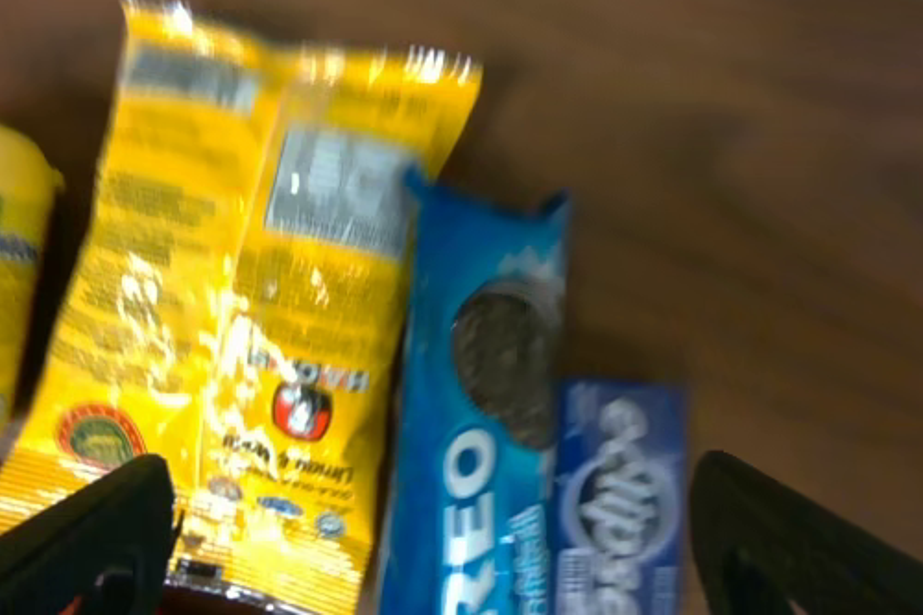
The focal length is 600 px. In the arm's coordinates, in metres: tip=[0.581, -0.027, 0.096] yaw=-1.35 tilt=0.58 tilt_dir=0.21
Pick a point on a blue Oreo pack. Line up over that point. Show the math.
Blue Oreo pack: at (473, 433)
Going straight down, the gripper lands at: (421, 448)
Offset right in the image ≈ 0.013 m
Offset up in the image ≈ 0.005 m
Image right, in the arm's axes = (cos(yaw), sin(yaw)) = (cos(-1.35), sin(-1.35)) = (0.219, -0.976)
Image up, in the arm's axes = (-sin(yaw), cos(yaw)) = (0.976, 0.219)
Move = offset right · image right + offset up · image up = 0.013 · (0.219, -0.976) + 0.005 · (0.976, 0.219) = (0.008, -0.012) m
Target = tip + move = (0.581, -0.027) + (0.008, -0.012) = (0.589, -0.039) m
Length of the move = √(0.008² + (-0.012)²) = 0.014 m
Lined up to begin with (within 0.02 m)? 0.014 < 0.02, so yes
